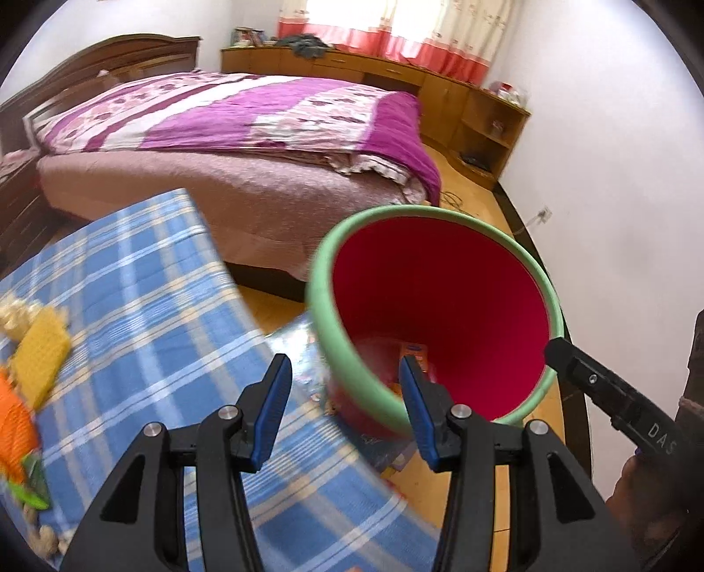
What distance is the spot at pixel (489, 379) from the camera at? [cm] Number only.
28.3
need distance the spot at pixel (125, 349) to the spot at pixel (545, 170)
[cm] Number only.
196.9
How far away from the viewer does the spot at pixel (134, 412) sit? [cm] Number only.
12.9
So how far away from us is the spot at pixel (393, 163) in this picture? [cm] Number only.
54.3
